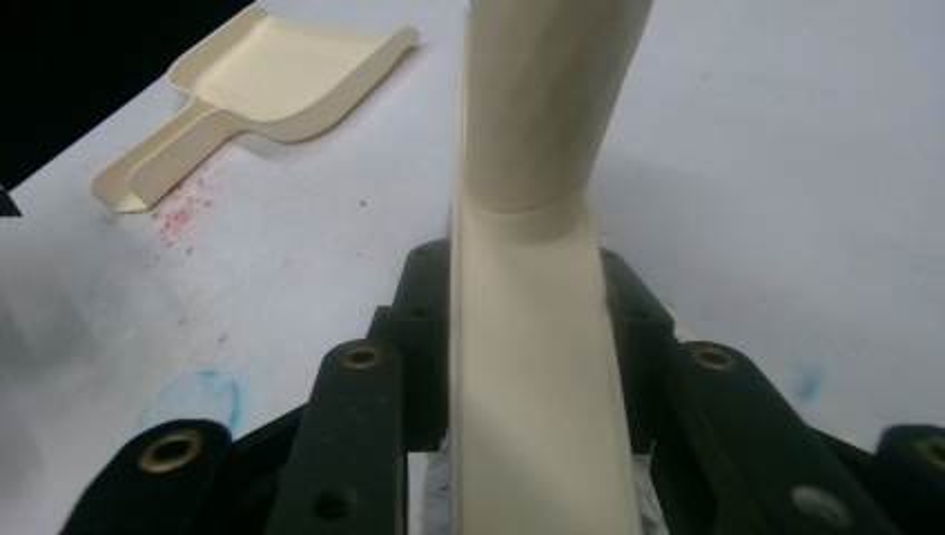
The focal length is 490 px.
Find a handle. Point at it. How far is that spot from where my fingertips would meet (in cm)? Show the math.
Where the fingertips would meet: pixel (509, 295), depth ≈ 11.2 cm
Handle: pixel (137, 181), depth ≈ 26.6 cm
Ahead = object depth - fingertip depth = 26.6 - 11.2 = 15.4 cm
Right of the fingertips ≈ -19.4 cm
Down from the fingertips ≈ -5.4 cm
Distance = √(ahead² + right² + down²) = √(15.4² + (-19.4)² + (-5.4)²) = 25.4 cm
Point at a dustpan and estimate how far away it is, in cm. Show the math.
Pixel: (277, 74)
Edges: (104, 201), (340, 29)
Apparent size = √((340 - 104)² + (201 - 29)²) = 292 px
Actual size ≈ 18.3 cm
Distance from the camera = focal length × actual size / apparent size = 490 × 18.3 / 292 = 30.7 cm
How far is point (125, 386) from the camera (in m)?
0.204
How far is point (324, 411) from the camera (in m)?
0.061
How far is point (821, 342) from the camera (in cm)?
13.6
